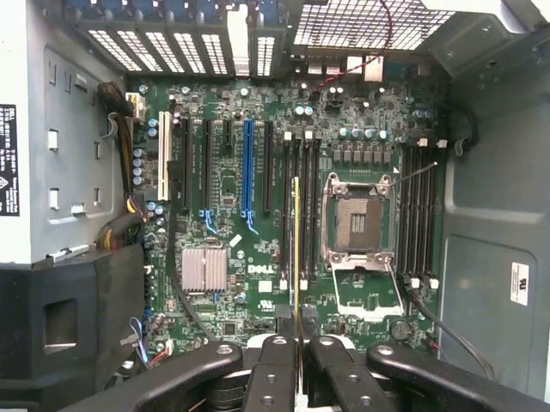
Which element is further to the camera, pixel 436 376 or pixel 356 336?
pixel 356 336

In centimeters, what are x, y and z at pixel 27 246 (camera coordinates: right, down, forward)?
(-14.7, 2.2, 19.9)

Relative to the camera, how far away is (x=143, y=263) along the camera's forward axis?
1.062 feet

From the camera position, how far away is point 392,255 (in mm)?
355

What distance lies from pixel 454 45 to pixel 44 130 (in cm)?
30.7

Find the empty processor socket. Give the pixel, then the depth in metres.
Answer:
[357, 215], 0.353 metres

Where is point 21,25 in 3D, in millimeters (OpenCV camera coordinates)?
(-144, -105, 191)

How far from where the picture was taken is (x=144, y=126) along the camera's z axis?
1.113ft

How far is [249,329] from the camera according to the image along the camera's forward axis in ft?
1.170

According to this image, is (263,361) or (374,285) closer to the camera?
(263,361)

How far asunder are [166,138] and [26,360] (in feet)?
0.683

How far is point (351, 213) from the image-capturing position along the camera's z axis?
1.155ft

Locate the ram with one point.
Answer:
(297,248)

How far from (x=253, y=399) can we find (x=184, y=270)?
0.280 metres

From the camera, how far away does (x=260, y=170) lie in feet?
1.139

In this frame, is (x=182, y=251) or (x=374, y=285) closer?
(x=182, y=251)

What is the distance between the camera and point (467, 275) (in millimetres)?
317

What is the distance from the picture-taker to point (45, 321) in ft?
0.683

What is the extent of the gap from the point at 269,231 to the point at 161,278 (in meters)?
0.122
